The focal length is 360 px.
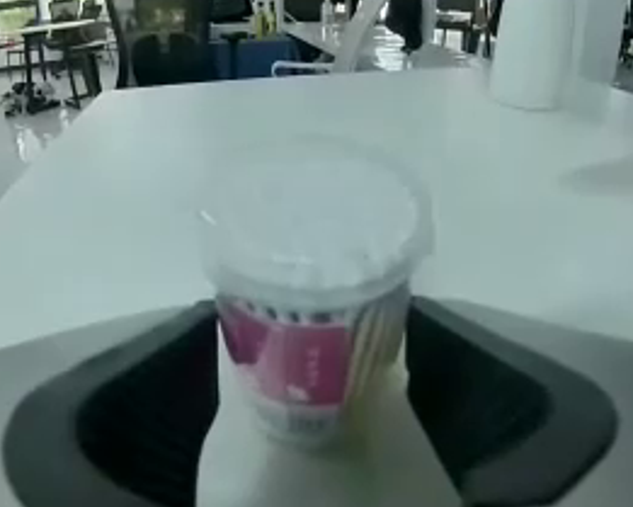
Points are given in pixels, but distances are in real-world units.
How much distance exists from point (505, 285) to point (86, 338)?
7.91 inches

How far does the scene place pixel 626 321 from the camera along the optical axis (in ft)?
0.507

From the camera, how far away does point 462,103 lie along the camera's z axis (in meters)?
0.399

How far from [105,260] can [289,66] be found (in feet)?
5.297

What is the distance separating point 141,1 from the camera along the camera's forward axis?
1.235 meters

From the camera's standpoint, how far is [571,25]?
0.315 m

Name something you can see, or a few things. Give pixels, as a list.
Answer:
- cotton swab container (314,299)

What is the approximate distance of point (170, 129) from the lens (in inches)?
12.81

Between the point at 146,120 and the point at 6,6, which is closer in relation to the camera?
the point at 146,120

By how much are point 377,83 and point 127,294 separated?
1.384 ft

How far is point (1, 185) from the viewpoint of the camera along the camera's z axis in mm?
1657

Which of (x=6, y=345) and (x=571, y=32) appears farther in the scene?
(x=571, y=32)

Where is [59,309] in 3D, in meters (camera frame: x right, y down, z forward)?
(-0.122, 0.034, 0.163)

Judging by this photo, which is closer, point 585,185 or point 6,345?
point 6,345

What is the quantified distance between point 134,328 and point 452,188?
8.45 inches

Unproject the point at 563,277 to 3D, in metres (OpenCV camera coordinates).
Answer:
(0.129, 0.020, 0.180)

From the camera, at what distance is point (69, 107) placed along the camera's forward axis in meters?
2.613

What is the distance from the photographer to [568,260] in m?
0.188
